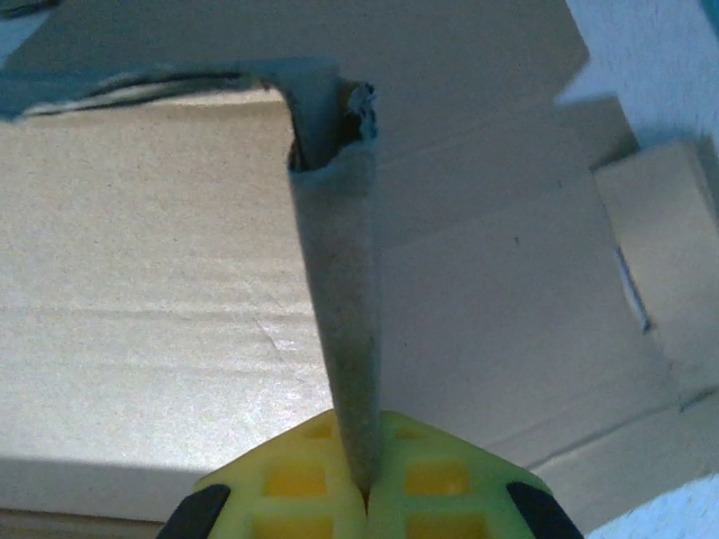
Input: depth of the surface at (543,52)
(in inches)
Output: The surface at (543,52) sits about 11.8 inches away.
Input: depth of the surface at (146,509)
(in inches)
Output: The surface at (146,509) sits about 9.7 inches away.
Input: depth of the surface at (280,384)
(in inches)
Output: The surface at (280,384) sits about 8.3 inches away.
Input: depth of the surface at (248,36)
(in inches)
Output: The surface at (248,36) sits about 11.0 inches away.
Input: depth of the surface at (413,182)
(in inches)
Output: The surface at (413,182) sits about 11.0 inches away.
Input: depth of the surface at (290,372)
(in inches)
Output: The surface at (290,372) sits about 8.2 inches away.
